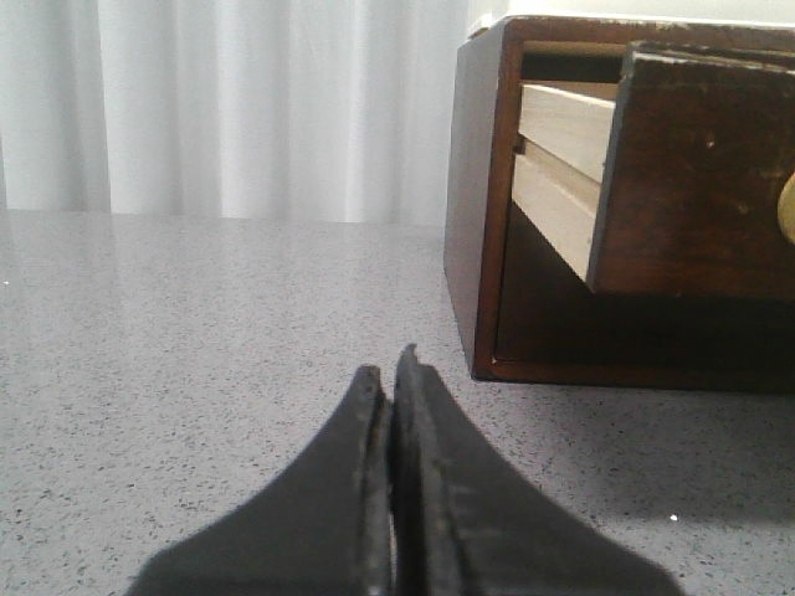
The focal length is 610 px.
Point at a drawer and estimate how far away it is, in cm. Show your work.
Position in the image: (650, 176)
Edge pixels: (651, 294), (659, 42)
Size in pixels = sqrt((659 - 651)^2 + (294 - 42)^2) = 252 px
Physical size: about 7.8 cm
Distance = focal length * physical size / size in pixels = 610 * 7.8 / 252 = 18.9 cm
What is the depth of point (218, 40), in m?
0.716
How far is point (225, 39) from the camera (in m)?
0.716
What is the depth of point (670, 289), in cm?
20.2
